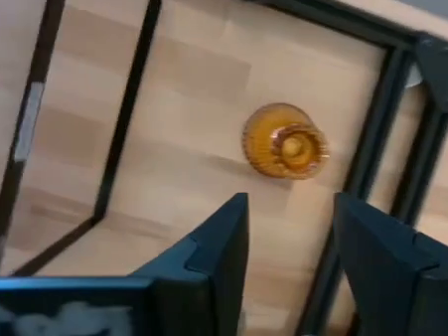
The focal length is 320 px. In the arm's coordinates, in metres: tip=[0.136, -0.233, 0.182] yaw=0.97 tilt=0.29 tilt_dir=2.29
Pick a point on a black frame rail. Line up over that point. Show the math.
Black frame rail: at (444, 61)
Spot straight below the gripper: (262, 160)
Error right in the image ~ 0.162 m
Error up in the image ~ 0.091 m
Image right, in the arm's axes = (cos(yaw), sin(yaw)) = (cos(0.97), sin(0.97)) = (0.565, 0.825)
Image up, in the arm's axes = (-sin(yaw), cos(yaw)) = (-0.825, 0.565)
Move = error right * image right + error up * image up = 0.162 * (0.565, 0.825) + 0.091 * (-0.825, 0.565) = (0.016, 0.185) m
Goal = tip + move = (0.136, -0.233) + (0.016, 0.185) = (0.152, -0.048) m
Distance to move = sqrt(0.016**2 + 0.185**2) = 0.186 m
Lined up before moving (within 0.02 m)? 0.186 >= 0.02, so no
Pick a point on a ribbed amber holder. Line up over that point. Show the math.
Ribbed amber holder: at (283, 138)
Spot straight below the gripper: (262, 160)
Error right in the image ~ 0.012 m
Error up in the image ~ 0.022 m
Image right, in the arm's axes = (cos(yaw), sin(yaw)) = (cos(0.97), sin(0.97)) = (0.565, 0.825)
Image up, in the arm's axes = (-sin(yaw), cos(yaw)) = (-0.825, 0.565)
Move = error right * image right + error up * image up = 0.012 * (0.565, 0.825) + 0.022 * (-0.825, 0.565) = (-0.011, 0.022) m
Goal = tip + move = (0.136, -0.233) + (-0.011, 0.022) = (0.125, -0.211) m
Distance to move = sqrt((-0.011)**2 + 0.022**2) = 0.025 m
Lined up before moving (within 0.02 m)? 0.025 >= 0.02, so no
